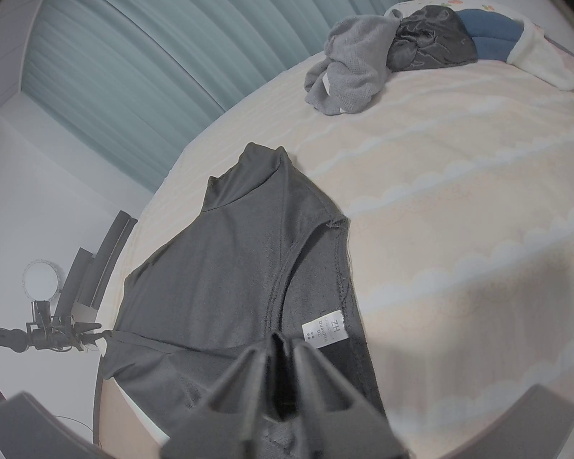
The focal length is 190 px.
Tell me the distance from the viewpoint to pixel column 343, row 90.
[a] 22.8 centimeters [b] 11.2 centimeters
a
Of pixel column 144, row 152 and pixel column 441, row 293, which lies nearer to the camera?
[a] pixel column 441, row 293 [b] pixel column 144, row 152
a
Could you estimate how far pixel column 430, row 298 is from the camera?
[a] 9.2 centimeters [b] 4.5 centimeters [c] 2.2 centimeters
a
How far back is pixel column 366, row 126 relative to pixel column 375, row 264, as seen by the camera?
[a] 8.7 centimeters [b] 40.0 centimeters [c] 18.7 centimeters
a
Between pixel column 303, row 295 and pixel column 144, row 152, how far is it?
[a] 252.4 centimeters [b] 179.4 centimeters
a
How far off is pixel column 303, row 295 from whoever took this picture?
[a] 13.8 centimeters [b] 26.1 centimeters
a
